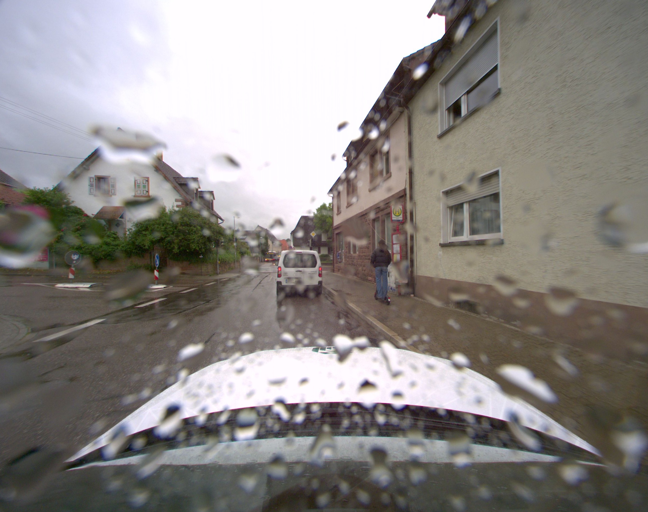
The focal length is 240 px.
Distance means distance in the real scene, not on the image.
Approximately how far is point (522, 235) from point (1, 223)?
28.5 meters

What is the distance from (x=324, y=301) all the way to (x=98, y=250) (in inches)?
733

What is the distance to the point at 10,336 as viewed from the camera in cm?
511

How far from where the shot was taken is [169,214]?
20271 millimetres

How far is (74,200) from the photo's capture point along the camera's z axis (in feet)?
62.8

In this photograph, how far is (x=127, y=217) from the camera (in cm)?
1978

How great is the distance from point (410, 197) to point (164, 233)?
16.9 meters

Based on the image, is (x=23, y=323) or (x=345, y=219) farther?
(x=345, y=219)

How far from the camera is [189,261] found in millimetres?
19141

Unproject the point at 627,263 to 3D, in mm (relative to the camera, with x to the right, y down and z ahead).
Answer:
(3724, 105, 3020)

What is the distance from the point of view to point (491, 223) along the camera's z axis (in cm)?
559

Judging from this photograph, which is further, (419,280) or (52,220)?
(52,220)

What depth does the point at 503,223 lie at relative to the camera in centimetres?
468

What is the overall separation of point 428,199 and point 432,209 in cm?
36

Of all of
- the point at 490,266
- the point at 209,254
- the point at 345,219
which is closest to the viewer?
the point at 490,266

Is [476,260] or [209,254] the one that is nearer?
[476,260]

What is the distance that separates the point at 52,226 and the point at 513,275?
25613 mm

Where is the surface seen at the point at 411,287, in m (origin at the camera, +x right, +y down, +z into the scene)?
(2.67, 1.05, 7.84)

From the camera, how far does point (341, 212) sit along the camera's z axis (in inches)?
686

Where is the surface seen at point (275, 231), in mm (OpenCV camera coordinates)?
(-1958, -831, 9032)

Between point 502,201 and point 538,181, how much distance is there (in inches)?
28.0

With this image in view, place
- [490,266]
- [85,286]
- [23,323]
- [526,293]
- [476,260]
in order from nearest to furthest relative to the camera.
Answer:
[526,293], [490,266], [476,260], [23,323], [85,286]

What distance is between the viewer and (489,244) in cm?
500
